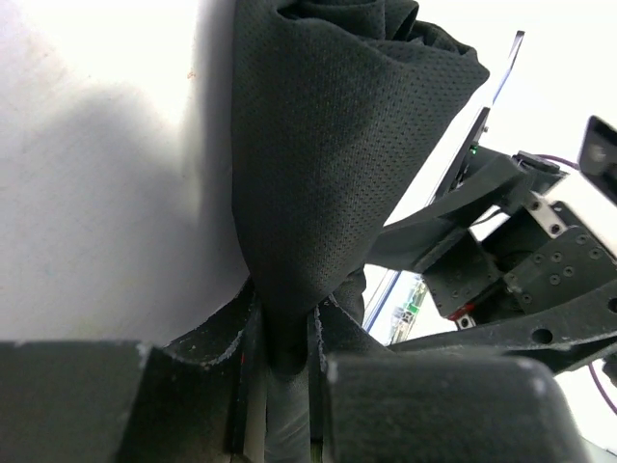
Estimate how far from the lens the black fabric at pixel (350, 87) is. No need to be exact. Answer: ~8cm.
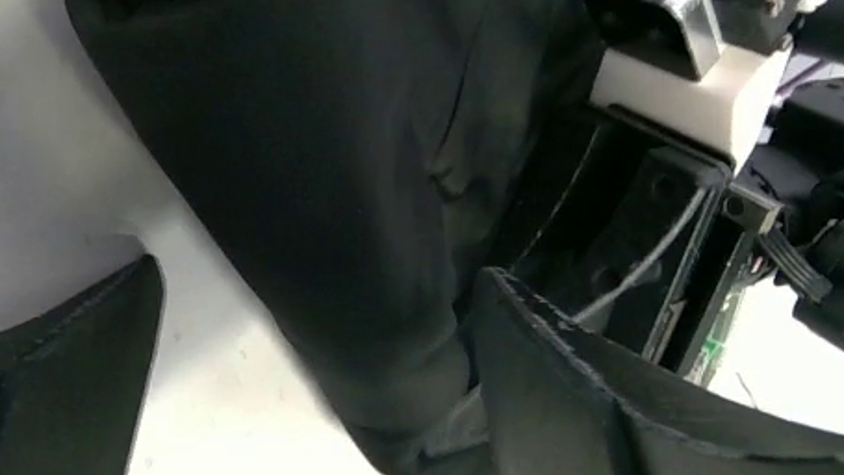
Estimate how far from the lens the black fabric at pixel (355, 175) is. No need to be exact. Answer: ~15cm.
